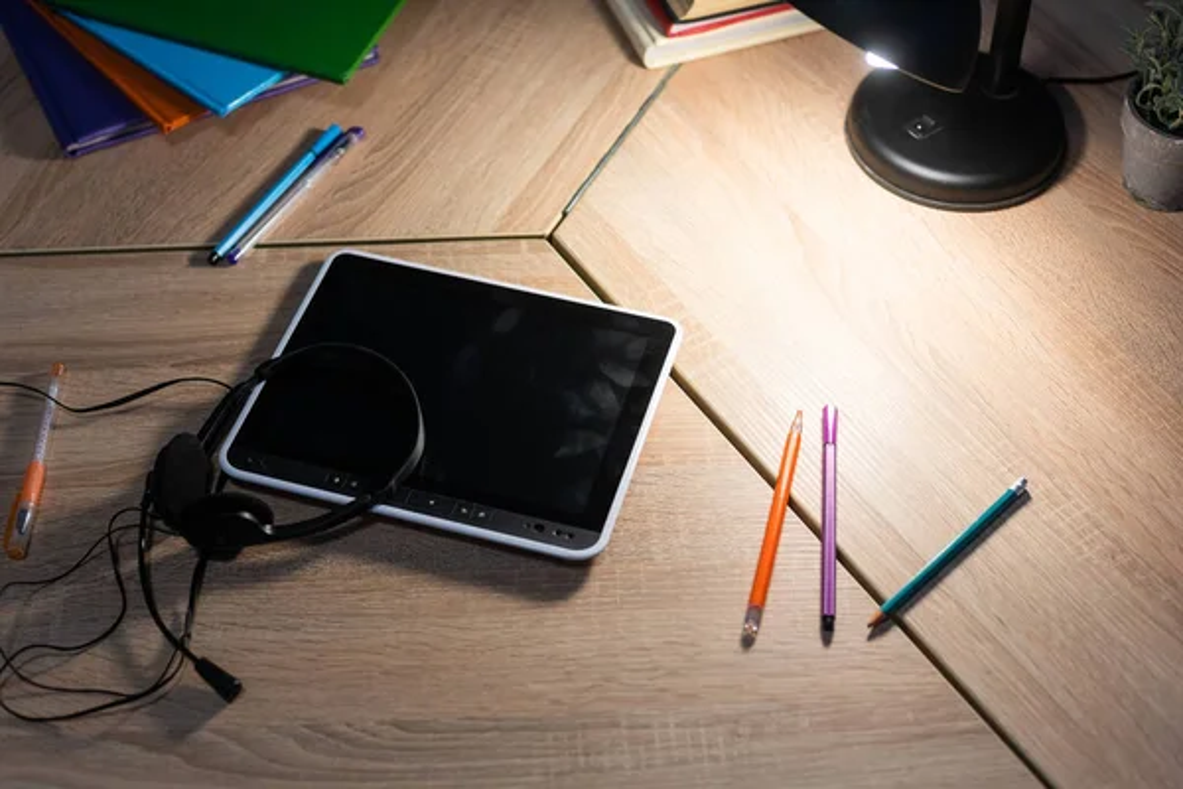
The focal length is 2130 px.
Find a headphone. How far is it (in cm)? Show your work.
Location: (249, 513)
Edge pixels: (146, 592), (387, 359)
Span in pixels = sqrt((387 - 146)^2 + (592 - 359)^2) = 335 px
True span ≈ 20.4 cm
Distance from the camera = focal length * true span / span in pixels = 2130 * 20.4 / 335 = 129.7 cm
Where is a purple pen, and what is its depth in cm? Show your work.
Location: (829, 517)
Edge pixels: (829, 632), (831, 407)
Span in pixels = sqrt((831 - 829)^2 + (632 - 407)^2) = 225 px
True span ≈ 13.7 cm
Distance from the camera = focal length * true span / span in pixels = 2130 * 13.7 / 225 = 129.7 cm
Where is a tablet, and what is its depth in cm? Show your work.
Location: (480, 405)
Edge pixels: (259, 389), (649, 417)
Span in pixels = sqrt((649 - 259)^2 + (417 - 389)^2) = 391 px
True span ≈ 24.7 cm
Distance from the camera = focal length * true span / span in pixels = 2130 * 24.7 / 391 = 134.6 cm
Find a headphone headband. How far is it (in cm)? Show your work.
Location: (241, 517)
Edge pixels: (166, 515), (411, 383)
Span in pixels = sqrt((411 - 166)^2 + (515 - 383)^2) = 278 px
True span ≈ 16.9 cm
Distance from the camera = focal length * true span / span in pixels = 2130 * 16.9 / 278 = 129.5 cm
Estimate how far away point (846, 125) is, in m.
1.490
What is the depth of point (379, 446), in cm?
132.8
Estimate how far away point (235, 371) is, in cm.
139.2
